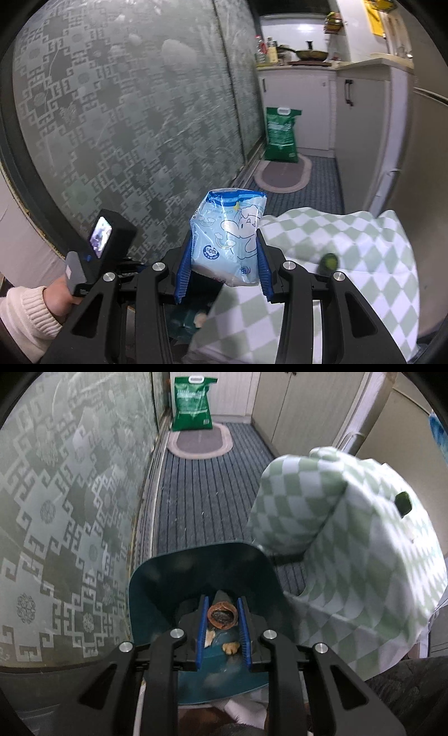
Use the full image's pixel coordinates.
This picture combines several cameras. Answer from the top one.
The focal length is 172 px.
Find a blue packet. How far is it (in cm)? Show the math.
Location: (228, 241)
Opposite edges: (192, 233), (255, 239)
Size in pixels = sqrt((255 - 192)**2 + (239 - 233)**2) = 63 px
True size ~ 4.4 cm
Distance from the camera = focal length * true size / size in pixels = 172 * 4.4 / 63 = 12.0 cm
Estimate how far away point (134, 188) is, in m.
0.41
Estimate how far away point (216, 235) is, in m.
0.11
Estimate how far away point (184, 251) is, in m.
0.09
